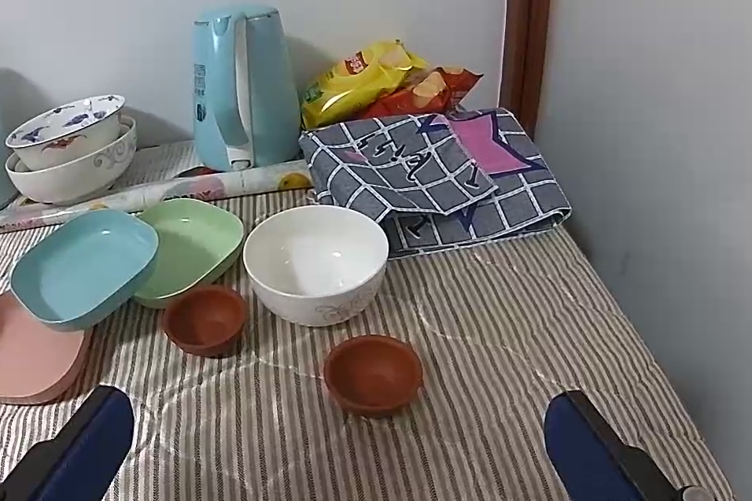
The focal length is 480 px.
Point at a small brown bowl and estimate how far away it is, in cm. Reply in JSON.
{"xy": [370, 372], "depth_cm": 36.6}
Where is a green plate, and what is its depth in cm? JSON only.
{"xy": [200, 237], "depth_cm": 51.1}
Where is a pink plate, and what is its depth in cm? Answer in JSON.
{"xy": [16, 358], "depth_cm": 37.8}
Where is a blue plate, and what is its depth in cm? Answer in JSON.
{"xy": [100, 259], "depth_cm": 43.3}
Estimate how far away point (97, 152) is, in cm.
52.3
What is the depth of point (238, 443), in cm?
32.6
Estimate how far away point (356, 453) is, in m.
0.322
